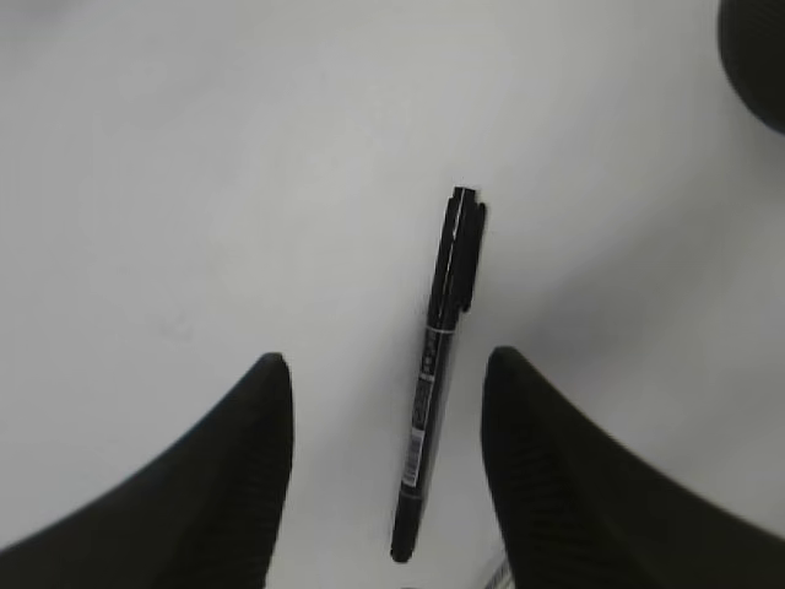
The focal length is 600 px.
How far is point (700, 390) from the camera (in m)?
0.206
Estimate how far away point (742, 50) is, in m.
0.184
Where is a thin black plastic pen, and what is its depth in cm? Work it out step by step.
Position in the image: (439, 368)
Edges: (403, 562), (470, 187)
Span in the image = √((470 - 403)² + (562 - 187)²) = 381 px
True span ≈ 13.9 cm
Distance = focal length · true span / span in the image = 600 · 13.9 / 381 = 21.9 cm
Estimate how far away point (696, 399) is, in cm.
20.6
